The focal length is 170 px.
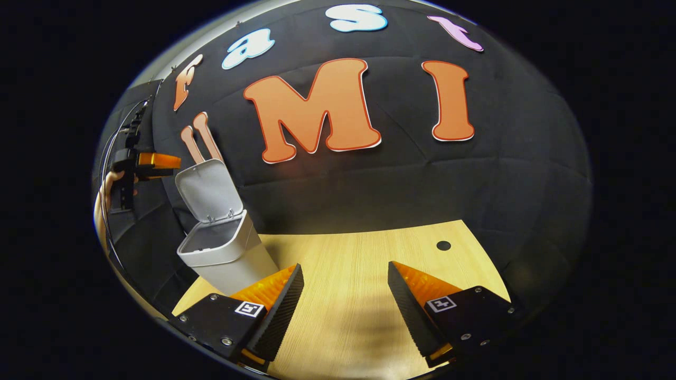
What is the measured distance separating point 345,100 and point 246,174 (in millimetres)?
431

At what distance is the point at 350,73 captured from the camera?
33.8 centimetres

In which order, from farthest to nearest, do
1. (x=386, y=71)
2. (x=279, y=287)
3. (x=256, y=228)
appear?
(x=256, y=228) → (x=386, y=71) → (x=279, y=287)

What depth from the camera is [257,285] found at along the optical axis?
0.325 feet

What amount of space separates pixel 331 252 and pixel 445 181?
18.73 inches

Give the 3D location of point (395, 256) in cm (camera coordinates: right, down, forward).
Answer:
(18.2, 22.8, 49.3)

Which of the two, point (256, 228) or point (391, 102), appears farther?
point (256, 228)

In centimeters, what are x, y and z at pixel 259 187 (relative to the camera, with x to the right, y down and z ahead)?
(-28.2, -2.9, 56.4)

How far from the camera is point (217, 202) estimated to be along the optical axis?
0.42 meters

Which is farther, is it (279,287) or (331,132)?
(331,132)

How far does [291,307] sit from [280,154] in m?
0.47

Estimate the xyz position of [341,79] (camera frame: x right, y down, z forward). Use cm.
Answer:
(0.9, -33.8, 35.0)

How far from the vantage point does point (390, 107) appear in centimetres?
38.1

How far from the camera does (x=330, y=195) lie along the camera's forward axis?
548 mm

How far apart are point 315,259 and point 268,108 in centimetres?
57.1

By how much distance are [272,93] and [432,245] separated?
0.73 m

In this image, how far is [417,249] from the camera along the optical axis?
49.1 centimetres

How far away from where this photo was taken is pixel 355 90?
0.36 meters

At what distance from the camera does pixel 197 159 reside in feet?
1.76

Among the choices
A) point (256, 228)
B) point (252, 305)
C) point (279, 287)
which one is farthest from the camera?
point (256, 228)

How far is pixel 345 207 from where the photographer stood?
1.870ft

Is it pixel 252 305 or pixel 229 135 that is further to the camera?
pixel 229 135

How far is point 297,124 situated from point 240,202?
0.983 ft
